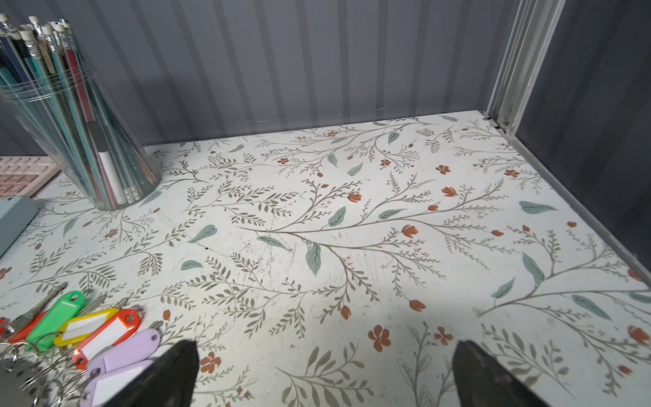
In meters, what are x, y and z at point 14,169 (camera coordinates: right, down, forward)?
(-0.474, -0.049, 0.402)

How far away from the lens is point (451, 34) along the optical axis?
1.252 feet

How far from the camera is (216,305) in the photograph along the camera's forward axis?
23.1 cm

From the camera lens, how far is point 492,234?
250 millimetres

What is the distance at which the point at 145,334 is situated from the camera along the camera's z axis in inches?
8.49

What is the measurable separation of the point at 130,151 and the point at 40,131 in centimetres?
7.7

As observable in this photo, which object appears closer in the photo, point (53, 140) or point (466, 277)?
point (466, 277)

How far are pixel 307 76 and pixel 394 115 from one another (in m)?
0.160

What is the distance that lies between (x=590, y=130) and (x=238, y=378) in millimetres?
429

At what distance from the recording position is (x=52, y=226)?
1.085 ft

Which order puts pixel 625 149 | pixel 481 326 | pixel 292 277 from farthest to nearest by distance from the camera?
pixel 625 149, pixel 292 277, pixel 481 326

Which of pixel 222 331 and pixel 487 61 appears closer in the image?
pixel 222 331

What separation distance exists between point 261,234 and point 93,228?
21.4cm

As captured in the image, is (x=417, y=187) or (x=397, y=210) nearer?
(x=397, y=210)

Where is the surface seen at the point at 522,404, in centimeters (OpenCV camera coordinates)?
(5.0, 4.8, 6.7)

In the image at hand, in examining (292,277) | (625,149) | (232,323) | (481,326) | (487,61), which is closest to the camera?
(481,326)

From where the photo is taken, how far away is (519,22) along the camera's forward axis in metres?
0.365

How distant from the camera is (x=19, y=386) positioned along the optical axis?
0.659 feet

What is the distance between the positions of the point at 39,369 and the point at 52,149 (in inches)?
8.32

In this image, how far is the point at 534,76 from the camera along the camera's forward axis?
38.0 cm

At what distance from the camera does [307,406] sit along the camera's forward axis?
17.2cm

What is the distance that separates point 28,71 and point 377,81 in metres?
0.403

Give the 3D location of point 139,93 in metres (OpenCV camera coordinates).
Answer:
(-0.310, -0.171, 0.440)
